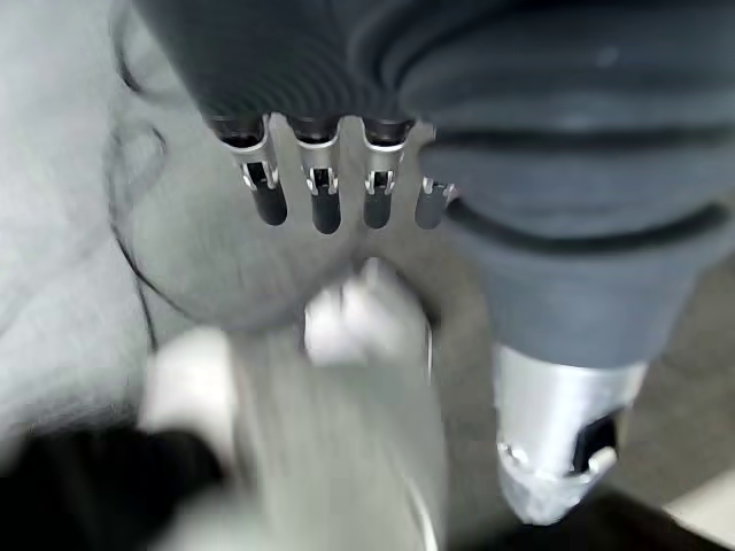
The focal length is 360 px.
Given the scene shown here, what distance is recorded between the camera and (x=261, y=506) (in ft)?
0.649

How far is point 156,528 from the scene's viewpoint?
168 millimetres

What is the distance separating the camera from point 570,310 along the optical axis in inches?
2.44

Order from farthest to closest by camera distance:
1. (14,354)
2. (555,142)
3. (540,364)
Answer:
(14,354) > (540,364) > (555,142)

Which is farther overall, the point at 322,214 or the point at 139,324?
the point at 139,324

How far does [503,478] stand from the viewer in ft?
0.426

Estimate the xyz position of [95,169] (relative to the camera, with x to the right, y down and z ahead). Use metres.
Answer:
(-0.542, -0.247, 0.692)

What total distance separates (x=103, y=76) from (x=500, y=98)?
978 millimetres

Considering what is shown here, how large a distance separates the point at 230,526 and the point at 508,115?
21.9cm

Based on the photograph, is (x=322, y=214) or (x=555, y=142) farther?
(x=322, y=214)

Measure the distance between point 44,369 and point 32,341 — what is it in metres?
0.056

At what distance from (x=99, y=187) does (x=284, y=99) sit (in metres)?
0.818

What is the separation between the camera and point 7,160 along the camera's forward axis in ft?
2.263

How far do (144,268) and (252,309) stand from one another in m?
0.217

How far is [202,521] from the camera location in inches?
7.11

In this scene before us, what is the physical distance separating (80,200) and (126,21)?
0.400 m

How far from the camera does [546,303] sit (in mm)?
64

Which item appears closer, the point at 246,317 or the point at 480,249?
the point at 480,249

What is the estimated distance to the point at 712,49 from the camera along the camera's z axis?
0.116 feet

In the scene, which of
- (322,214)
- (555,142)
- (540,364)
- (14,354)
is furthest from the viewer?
(14,354)

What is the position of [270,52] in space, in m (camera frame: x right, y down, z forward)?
(-0.018, -0.041, 0.060)

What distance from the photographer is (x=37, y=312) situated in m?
0.653

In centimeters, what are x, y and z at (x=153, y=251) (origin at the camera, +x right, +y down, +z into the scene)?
(-41.8, -8.4, 67.4)
